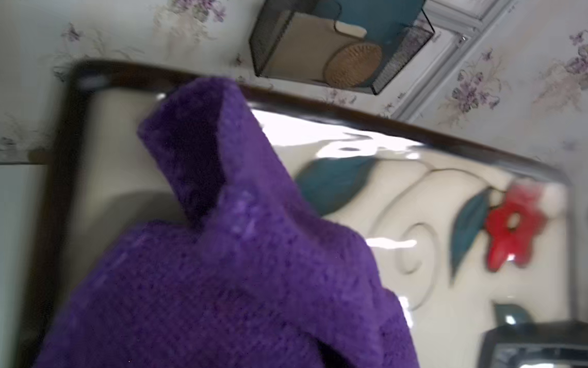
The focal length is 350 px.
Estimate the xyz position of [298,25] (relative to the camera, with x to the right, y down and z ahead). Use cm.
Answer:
(0.7, -19.5, 45.4)

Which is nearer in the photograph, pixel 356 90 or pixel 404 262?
pixel 404 262

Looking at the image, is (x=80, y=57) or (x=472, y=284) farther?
(x=80, y=57)

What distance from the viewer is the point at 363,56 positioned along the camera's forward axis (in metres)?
0.552

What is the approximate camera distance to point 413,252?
0.433 ft

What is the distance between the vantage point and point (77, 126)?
0.085m

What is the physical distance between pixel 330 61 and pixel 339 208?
1.510 ft

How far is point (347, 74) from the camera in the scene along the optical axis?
1.898ft

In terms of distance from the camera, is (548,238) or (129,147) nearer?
(129,147)

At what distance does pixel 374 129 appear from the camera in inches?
4.74

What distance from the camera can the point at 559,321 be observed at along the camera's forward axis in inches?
6.41

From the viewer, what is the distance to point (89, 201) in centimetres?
8.6

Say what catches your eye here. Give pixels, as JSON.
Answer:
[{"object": "cloth", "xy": [225, 326]}]

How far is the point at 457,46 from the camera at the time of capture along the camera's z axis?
74.7 cm

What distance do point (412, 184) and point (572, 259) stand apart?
10.9 cm

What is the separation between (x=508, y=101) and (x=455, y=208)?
68.9 cm

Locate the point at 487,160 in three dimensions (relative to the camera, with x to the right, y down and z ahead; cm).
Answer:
(8.1, -0.9, 14.1)

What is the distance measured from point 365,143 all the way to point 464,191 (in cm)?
5.1
